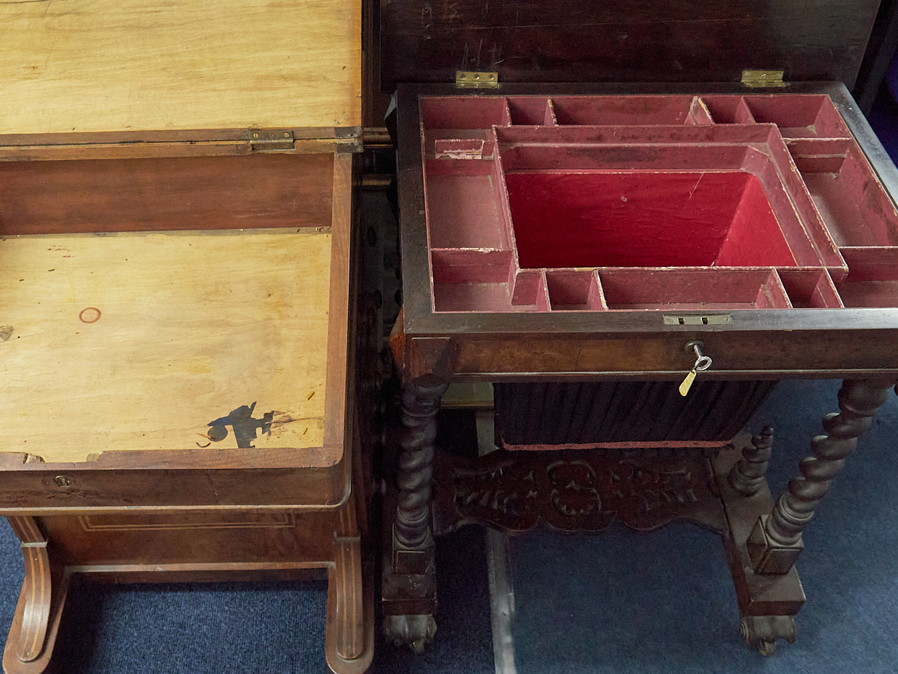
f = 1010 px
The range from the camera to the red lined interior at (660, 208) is 113.5 cm.
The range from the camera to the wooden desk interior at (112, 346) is 100.7 cm.
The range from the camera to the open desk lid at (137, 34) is 108.0 cm.
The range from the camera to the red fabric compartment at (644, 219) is 115.3 cm.
